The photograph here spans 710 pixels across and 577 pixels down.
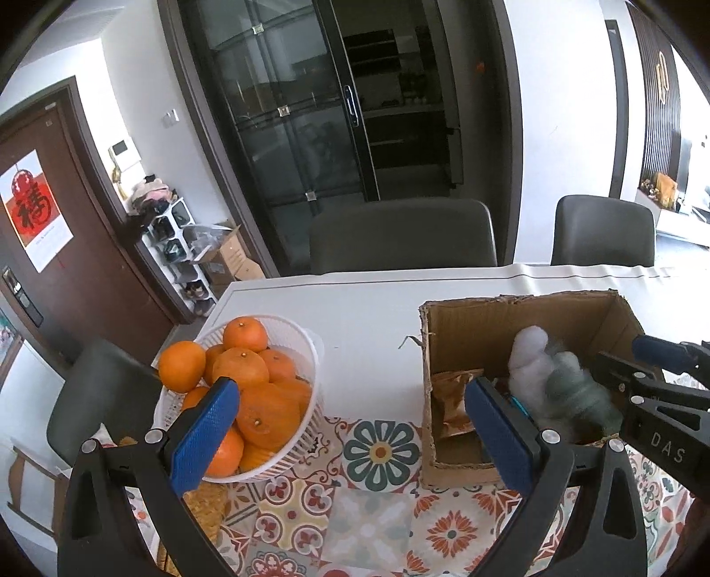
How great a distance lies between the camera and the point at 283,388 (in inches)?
11.81

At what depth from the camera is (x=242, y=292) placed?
0.59 meters

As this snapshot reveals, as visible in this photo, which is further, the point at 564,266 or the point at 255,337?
the point at 564,266

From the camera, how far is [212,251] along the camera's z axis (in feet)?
4.60

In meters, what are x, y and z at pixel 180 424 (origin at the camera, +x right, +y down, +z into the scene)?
(-0.059, 0.042, 0.073)

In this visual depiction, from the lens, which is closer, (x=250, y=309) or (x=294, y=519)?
(x=294, y=519)

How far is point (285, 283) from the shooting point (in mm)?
579

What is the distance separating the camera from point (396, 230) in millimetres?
501

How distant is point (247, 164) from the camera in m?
1.31

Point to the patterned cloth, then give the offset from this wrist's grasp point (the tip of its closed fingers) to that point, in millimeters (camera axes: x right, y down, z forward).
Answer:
[368, 524], offset (18, 213, 98)

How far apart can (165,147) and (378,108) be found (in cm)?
238.9

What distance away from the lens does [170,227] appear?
130.9cm

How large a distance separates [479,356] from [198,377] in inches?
14.83

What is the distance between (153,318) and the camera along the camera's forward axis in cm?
158.5

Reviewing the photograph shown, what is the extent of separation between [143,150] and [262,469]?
190.0 centimetres

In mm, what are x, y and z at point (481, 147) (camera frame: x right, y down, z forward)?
(682, -813, 1153)

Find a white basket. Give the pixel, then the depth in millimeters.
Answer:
[284, 449], 244 millimeters

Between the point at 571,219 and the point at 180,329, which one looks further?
the point at 180,329

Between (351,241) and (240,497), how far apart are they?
48.0 centimetres
